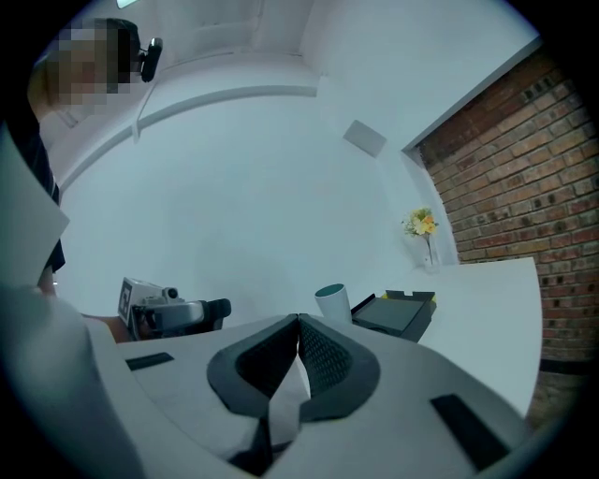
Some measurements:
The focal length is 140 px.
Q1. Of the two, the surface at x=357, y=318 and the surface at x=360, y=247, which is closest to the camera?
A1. The surface at x=357, y=318

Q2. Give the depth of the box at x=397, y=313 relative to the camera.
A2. 30.4 centimeters

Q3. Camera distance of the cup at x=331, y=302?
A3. 30.4 centimeters

